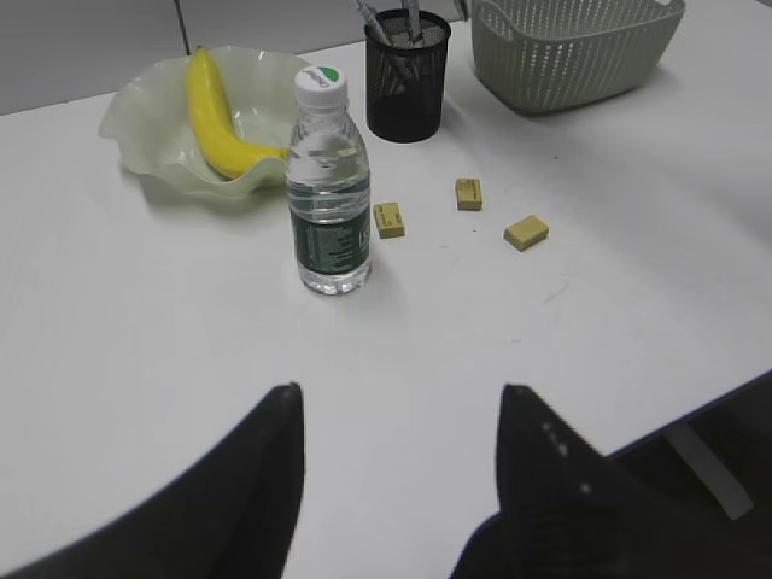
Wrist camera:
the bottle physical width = 5.2cm
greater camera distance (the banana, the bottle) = the banana
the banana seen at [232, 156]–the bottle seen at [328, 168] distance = 18.8cm
